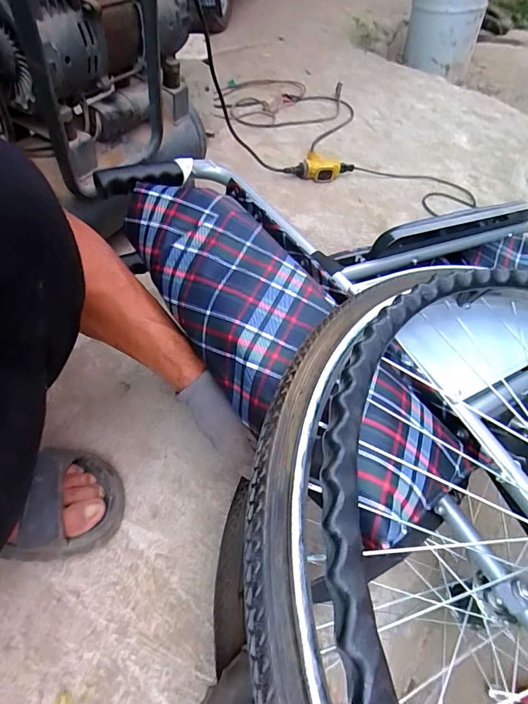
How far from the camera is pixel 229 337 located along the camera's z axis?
14.19 inches

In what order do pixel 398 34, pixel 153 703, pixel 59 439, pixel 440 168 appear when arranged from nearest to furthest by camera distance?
pixel 153 703
pixel 59 439
pixel 440 168
pixel 398 34

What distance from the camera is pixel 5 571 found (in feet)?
1.457

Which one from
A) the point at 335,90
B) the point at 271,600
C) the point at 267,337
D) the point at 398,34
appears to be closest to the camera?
the point at 271,600

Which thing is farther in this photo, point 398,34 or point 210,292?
point 398,34

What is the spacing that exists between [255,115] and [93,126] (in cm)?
62.1

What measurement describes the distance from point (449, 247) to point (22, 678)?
0.696m

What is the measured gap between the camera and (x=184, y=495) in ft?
1.677

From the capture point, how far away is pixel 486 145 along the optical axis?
46.75 inches

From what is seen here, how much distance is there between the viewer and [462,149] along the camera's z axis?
1168mm

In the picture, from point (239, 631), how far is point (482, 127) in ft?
4.929

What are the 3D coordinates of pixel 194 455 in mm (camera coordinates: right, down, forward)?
(-92, 136, 539)

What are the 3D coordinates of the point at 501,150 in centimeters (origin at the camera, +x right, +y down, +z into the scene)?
(70.5, -59.7, 117.2)

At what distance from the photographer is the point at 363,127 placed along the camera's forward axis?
113.4cm

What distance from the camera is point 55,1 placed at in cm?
43.5

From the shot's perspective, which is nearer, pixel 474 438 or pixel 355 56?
pixel 474 438

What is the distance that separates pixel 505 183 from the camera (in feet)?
3.725

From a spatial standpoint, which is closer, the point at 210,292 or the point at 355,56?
the point at 210,292

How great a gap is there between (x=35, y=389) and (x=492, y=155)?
136.3 centimetres

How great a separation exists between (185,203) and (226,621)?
402 mm

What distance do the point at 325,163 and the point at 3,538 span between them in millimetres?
895

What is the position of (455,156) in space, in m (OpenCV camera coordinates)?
(0.547, -0.560, 1.132)

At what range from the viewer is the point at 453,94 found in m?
1.391
